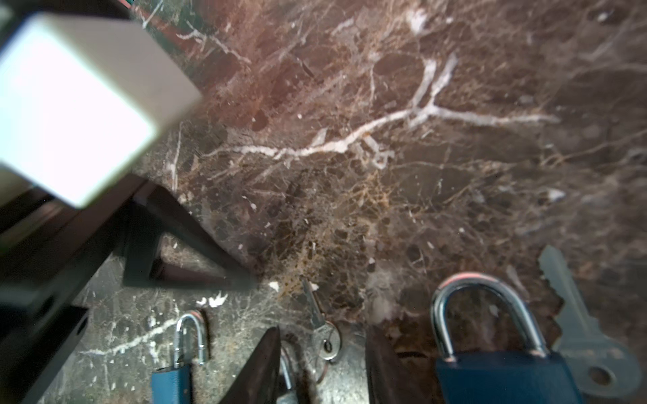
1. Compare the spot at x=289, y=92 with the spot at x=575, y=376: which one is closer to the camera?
The spot at x=575, y=376
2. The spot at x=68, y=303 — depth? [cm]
Around 8.9 centimetres
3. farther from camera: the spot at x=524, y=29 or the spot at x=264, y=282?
The spot at x=264, y=282
